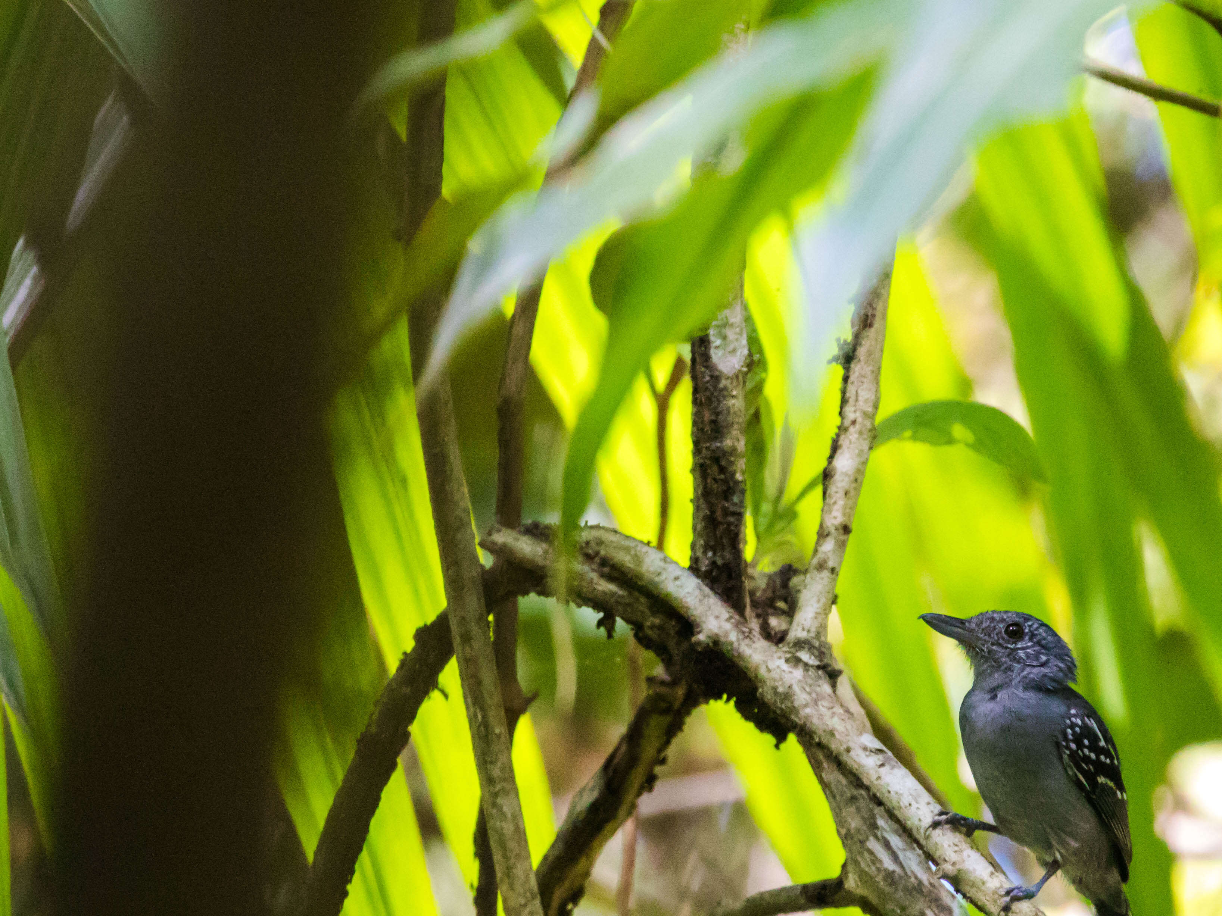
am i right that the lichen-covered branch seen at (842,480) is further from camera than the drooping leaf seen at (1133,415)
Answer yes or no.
No

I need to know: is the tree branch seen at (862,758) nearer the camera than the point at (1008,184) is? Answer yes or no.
Yes

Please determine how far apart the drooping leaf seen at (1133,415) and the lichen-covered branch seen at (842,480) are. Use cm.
21.3 cm

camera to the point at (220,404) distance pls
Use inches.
18.1 in

